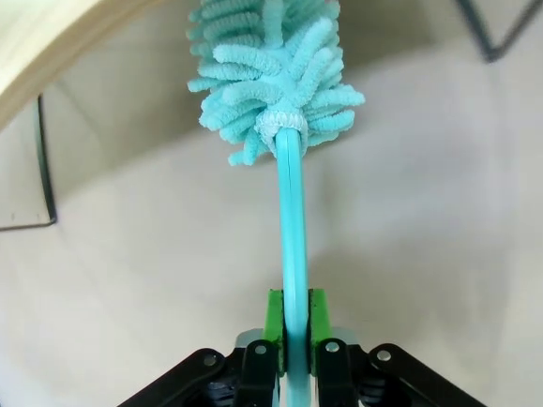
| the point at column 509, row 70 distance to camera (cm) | 15.8 |
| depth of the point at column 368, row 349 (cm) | 20.0 |
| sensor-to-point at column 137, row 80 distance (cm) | 26.5 |
